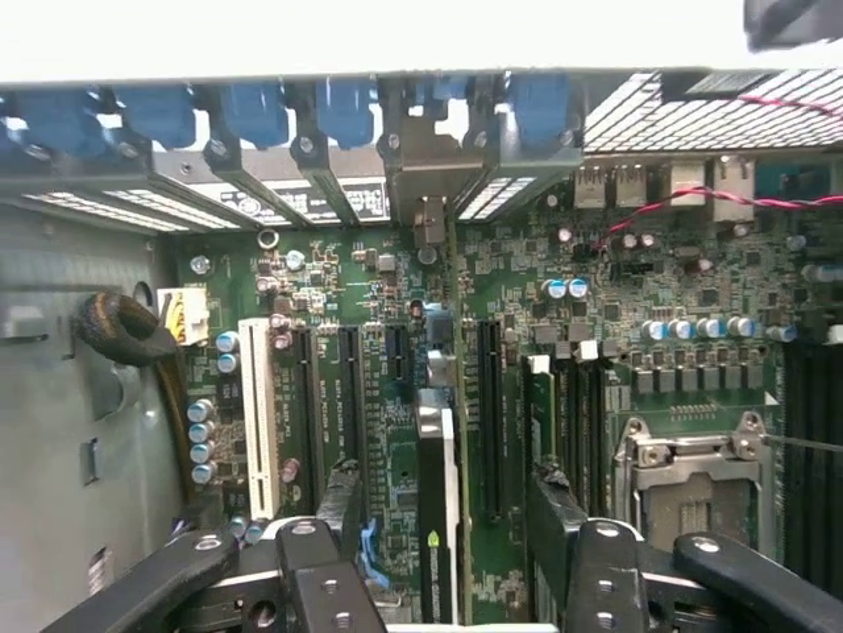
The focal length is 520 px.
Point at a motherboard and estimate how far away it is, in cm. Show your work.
Pixel: (598, 348)
Edge pixels: (191, 455), (782, 356)
Size in pixels = sqrt((782 - 191)**2 + (455 - 356)**2) = 599 px
True size ~ 27.2 cm
Depth = focal length * true size / size in pixels = 520 * 27.2 / 599 = 23.6 cm
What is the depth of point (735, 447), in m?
0.236
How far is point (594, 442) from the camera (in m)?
0.235
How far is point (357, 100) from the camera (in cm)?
10.9
